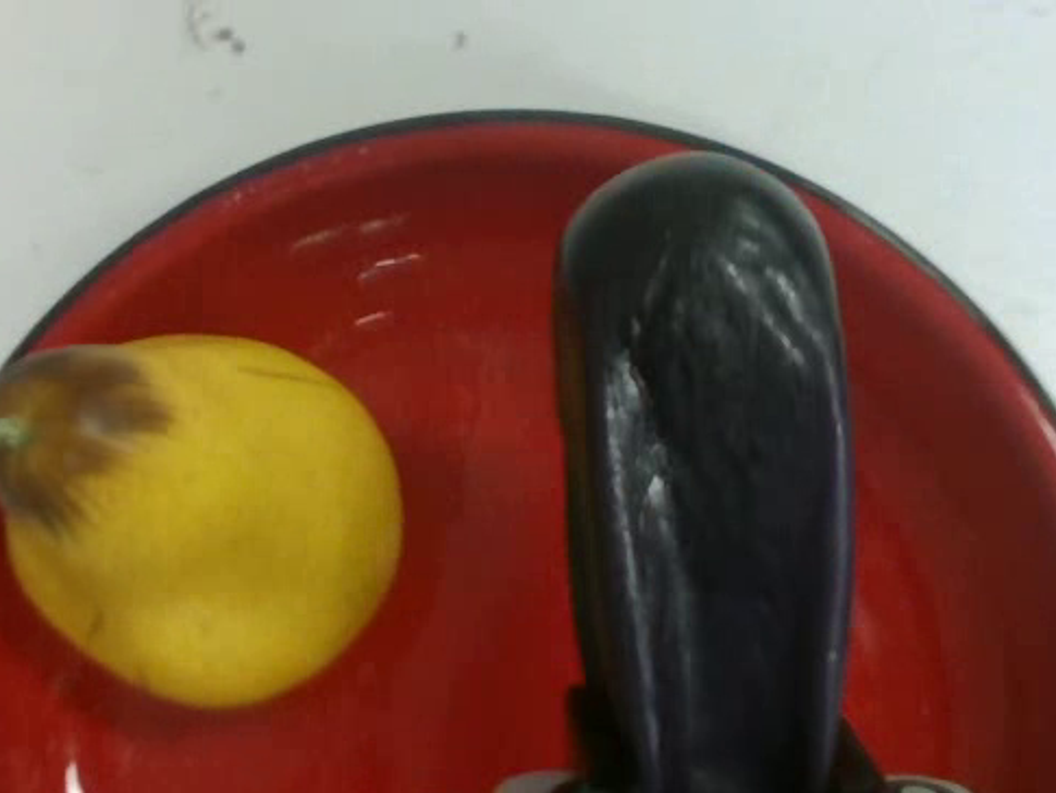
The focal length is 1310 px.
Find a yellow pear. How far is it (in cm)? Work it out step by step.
Position in the image: (199, 526)
Edges: (16, 577), (384, 442)
Apparent size = √((384 − 16)² + (577 − 442)²) = 392 px
True size ≈ 7.3 cm
Distance = focal length × true size / apparent size = 1310 × 7.3 / 392 = 24.4 cm
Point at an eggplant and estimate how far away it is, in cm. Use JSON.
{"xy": [713, 502], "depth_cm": 14.7}
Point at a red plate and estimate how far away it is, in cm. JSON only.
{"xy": [482, 630], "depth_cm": 28.8}
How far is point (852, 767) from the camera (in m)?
0.153
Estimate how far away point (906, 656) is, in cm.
27.8
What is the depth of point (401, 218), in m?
0.278
